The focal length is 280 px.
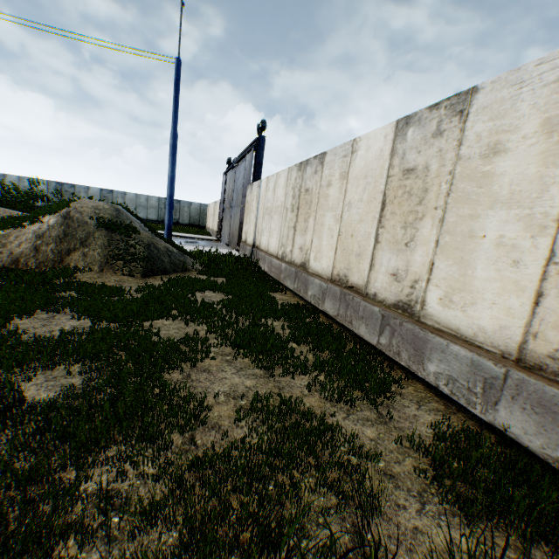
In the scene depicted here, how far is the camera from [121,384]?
2.88 meters

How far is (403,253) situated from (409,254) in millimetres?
102

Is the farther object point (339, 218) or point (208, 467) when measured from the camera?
point (339, 218)

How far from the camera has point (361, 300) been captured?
198 inches

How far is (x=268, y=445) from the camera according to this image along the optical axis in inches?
92.0

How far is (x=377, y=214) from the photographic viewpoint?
15.8 feet

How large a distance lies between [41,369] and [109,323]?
4.62 ft

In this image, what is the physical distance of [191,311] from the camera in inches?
211

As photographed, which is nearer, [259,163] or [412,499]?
[412,499]

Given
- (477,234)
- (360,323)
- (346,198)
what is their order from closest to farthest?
(477,234)
(360,323)
(346,198)

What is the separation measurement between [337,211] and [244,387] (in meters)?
4.23

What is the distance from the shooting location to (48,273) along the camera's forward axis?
21.0 feet

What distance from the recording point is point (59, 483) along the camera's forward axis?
173cm

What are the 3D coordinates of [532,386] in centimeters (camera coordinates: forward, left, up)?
(258, -233, -99)

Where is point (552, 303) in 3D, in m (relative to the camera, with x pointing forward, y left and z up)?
(2.51, -2.45, -0.22)

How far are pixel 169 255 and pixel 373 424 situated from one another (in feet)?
25.6

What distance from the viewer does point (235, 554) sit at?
1606 mm

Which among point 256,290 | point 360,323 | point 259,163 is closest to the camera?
point 360,323

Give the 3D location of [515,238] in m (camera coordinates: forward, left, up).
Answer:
(2.81, -2.38, 0.41)

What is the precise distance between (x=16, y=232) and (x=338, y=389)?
28.4 ft

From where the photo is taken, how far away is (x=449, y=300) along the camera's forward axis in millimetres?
3453

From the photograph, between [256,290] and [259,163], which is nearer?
[256,290]

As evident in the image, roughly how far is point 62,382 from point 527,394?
180 inches
